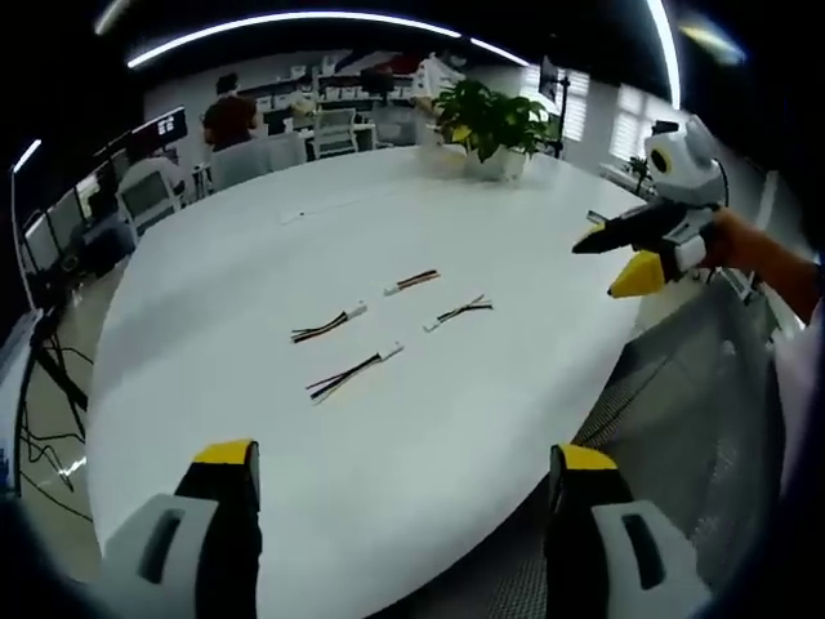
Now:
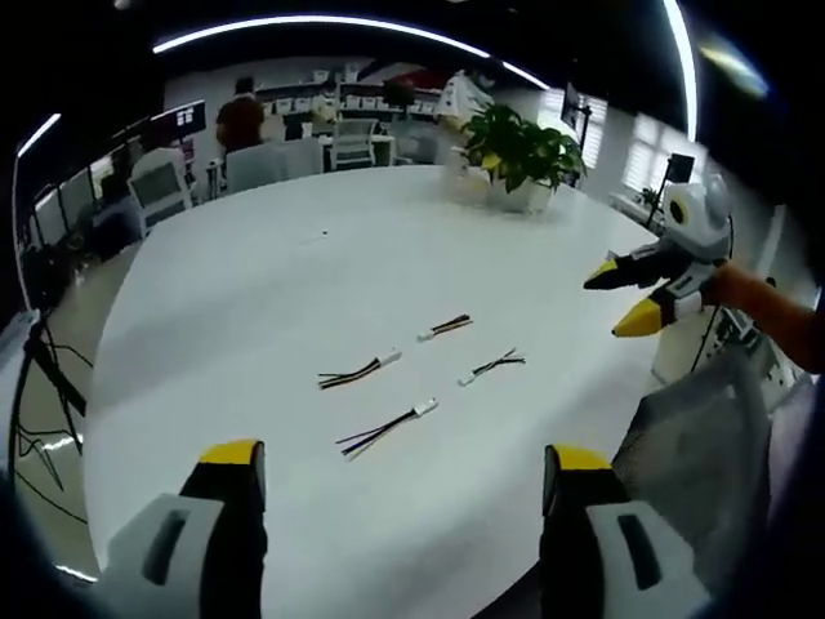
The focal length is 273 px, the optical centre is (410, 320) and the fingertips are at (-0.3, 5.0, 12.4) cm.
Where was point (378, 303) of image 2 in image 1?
[348, 266]
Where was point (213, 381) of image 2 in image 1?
[202, 350]
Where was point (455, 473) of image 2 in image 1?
[419, 412]
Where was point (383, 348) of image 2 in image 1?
[350, 303]
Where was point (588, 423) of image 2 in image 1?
[568, 371]
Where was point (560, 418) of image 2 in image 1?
[532, 362]
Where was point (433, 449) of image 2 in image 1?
[397, 389]
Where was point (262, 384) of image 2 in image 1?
[243, 346]
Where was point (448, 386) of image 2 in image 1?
[412, 332]
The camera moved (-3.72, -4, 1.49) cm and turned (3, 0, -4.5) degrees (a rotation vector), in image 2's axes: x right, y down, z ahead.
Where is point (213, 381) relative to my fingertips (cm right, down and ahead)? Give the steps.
Same point in image 1: (202, 350)
Lens distortion: too large to triangulate
Depth ≈ 23.9 cm
Right of the camera ≈ -21.9 cm
Down from the camera ≈ 6.8 cm
Offset = (right, down, depth) - fingertips = (-21.9, 6.8, 23.9) - (-0.3, 5.0, 12.4) = (-21.6, 1.8, 11.5) cm
Between the fingers? no
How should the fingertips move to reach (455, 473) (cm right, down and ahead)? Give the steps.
Same point in image 1: (419, 412)
Lens distortion: too large to triangulate
Depth ≈ 20.2 cm
Right of the camera ≈ 3.8 cm
Down from the camera ≈ 13.0 cm
Offset = (right, down, depth) - fingertips = (3.8, 13.0, 20.2) - (-0.3, 5.0, 12.4) = (4.1, 8.0, 7.8) cm
Between the fingers? no
